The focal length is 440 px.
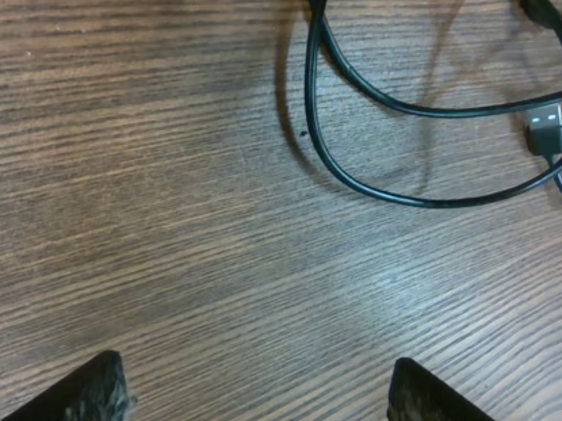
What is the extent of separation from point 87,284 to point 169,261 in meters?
0.024

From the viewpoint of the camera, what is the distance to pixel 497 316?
230 mm

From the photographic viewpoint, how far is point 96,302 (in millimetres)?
122

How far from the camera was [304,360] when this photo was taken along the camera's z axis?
0.167 m

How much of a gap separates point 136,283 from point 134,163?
0.035 m

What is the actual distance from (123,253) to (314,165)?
0.069 metres

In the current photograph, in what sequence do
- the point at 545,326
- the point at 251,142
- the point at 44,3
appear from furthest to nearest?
1. the point at 545,326
2. the point at 251,142
3. the point at 44,3

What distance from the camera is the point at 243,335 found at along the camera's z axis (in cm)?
15.0

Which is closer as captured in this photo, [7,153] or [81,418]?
[81,418]

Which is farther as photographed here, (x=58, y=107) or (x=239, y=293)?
(x=239, y=293)

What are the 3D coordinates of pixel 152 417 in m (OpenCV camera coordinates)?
(-0.042, 0.067, 0.138)

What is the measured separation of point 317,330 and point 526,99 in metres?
0.134

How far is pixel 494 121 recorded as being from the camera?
197 mm

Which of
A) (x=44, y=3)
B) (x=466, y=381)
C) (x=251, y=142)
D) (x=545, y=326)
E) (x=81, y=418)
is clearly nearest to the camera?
(x=81, y=418)

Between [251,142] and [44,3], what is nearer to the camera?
[44,3]

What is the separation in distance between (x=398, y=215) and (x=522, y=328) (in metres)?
0.127

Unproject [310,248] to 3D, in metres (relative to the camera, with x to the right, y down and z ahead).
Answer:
(0.010, 0.014, 0.158)

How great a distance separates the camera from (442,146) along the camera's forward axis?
0.182m

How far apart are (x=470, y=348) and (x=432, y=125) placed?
119 millimetres

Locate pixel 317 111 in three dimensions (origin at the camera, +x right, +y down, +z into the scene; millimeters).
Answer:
(12, -33, 148)

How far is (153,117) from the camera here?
120 millimetres

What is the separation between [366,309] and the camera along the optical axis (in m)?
0.179

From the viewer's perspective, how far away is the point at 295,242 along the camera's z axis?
154 millimetres
